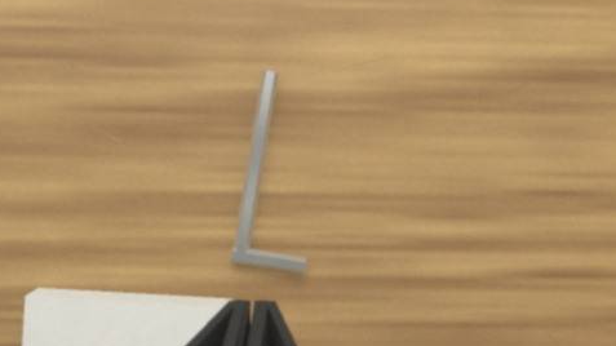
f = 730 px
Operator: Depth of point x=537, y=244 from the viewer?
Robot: Point x=537, y=244 lies at roughly 7.3 inches from the camera.
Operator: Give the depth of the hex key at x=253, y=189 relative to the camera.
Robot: The z-distance from the camera to the hex key at x=253, y=189 is 7.0 inches.
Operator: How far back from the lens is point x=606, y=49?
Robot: Point x=606, y=49 has a depth from the camera of 7.2 inches.
